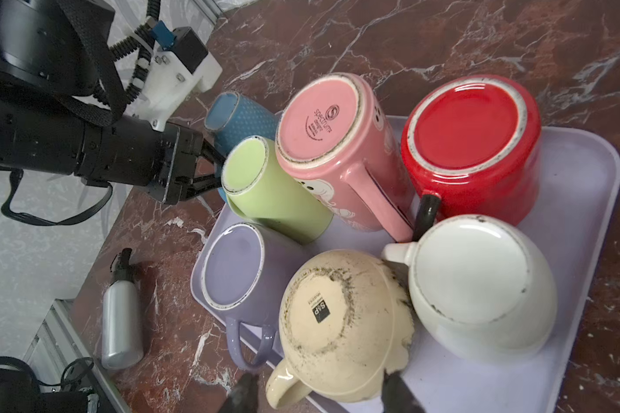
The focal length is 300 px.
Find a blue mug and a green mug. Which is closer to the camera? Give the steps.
Blue mug: pixel (238, 116), depth ≈ 30.7 cm
Green mug: pixel (270, 190), depth ≈ 26.2 cm
Depths: 26.2 < 30.7
Closer: green mug
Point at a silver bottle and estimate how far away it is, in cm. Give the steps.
Location: (120, 316)
Edges: (122, 250), (122, 369)
Apparent span = 369 - 250 = 119 px
Actual span ≈ 16.9 cm
Depth = focal length * actual span / apparent span = 300 * 16.9 / 119 = 42.6 cm
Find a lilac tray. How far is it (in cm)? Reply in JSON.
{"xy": [474, 390], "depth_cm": 20.8}
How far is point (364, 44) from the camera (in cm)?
40.3
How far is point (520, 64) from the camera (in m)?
0.28
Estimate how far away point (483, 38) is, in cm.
30.9
